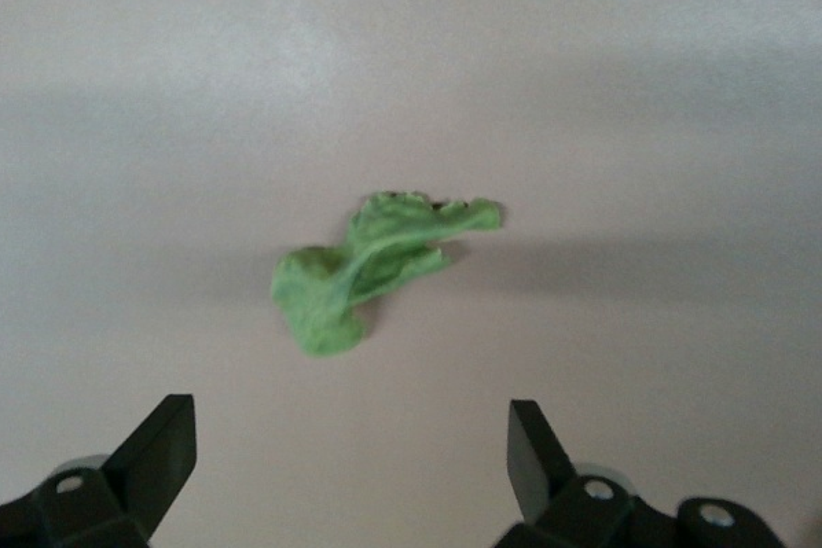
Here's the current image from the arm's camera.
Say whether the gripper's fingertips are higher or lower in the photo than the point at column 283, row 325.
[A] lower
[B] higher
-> A
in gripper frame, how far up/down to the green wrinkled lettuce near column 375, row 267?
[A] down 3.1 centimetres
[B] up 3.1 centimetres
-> B
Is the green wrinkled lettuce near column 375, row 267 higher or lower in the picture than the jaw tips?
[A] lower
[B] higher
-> B
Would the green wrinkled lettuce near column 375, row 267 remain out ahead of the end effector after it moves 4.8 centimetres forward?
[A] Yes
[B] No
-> A
